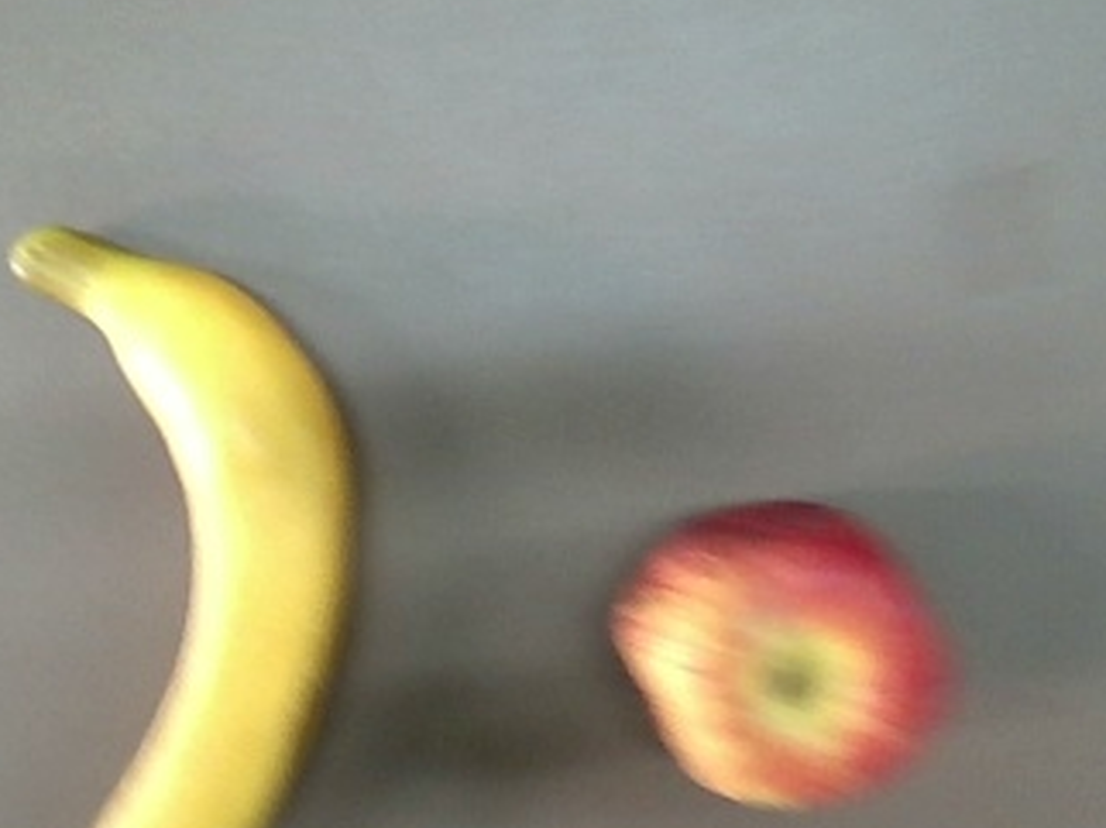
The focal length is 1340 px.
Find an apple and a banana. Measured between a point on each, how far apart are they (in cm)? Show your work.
Apple: pixel (781, 644), depth ≈ 29.1 cm
Banana: pixel (245, 414), depth ≈ 31.5 cm
Gap in the image plane ≈ 13.3 cm
Depth gap = 31.5 - 29.1 = 2.4 cm
Total distance = √(gap in the image plane² + depth gap²) = √(13.3² + 2.4²) = 13.5 cm
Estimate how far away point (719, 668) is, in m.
0.291
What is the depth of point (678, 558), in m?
0.308
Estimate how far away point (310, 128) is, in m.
0.325
